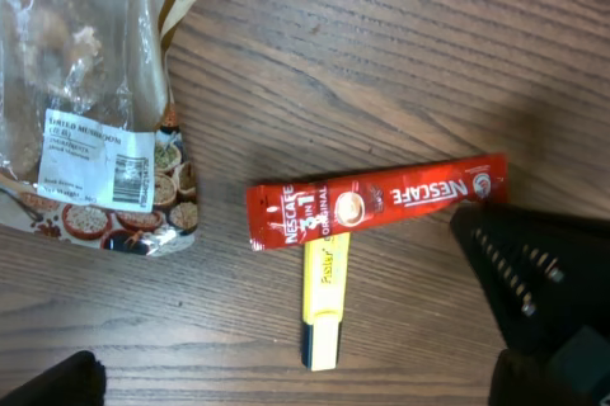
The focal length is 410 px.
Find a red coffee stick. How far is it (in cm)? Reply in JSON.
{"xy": [300, 213], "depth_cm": 20.8}
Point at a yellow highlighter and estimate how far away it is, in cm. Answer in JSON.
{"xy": [325, 251], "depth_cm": 23.2}
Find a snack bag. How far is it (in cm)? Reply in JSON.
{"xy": [31, 140], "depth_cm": 17.0}
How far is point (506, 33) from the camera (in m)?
0.219
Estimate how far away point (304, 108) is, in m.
0.214
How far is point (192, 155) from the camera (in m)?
0.213
